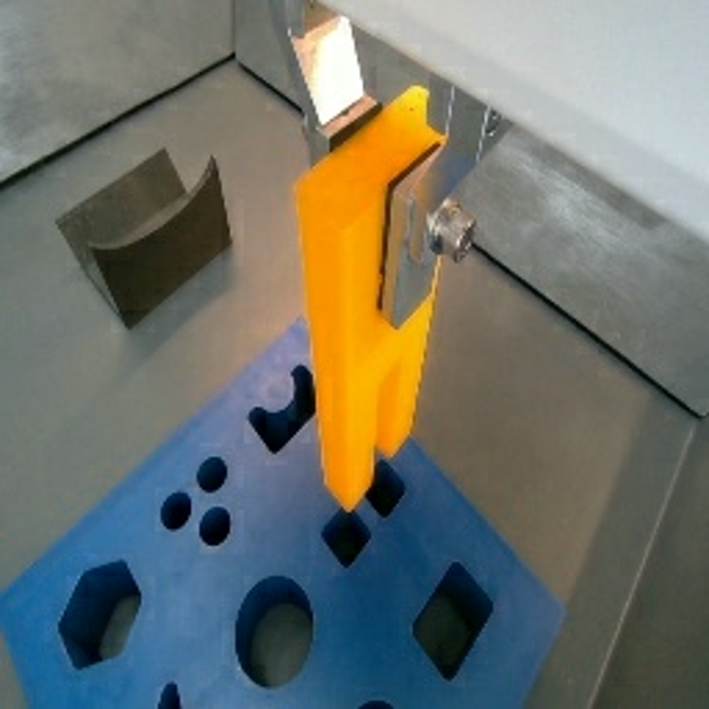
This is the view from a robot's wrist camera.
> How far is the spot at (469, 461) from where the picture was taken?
339 millimeters.
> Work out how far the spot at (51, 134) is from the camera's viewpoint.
494 millimeters.
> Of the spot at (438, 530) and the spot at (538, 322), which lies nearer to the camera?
The spot at (438, 530).
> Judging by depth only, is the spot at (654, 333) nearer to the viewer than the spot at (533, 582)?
No.
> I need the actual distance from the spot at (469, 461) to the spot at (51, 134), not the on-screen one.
528 millimeters.
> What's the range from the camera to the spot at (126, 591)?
275 millimeters.
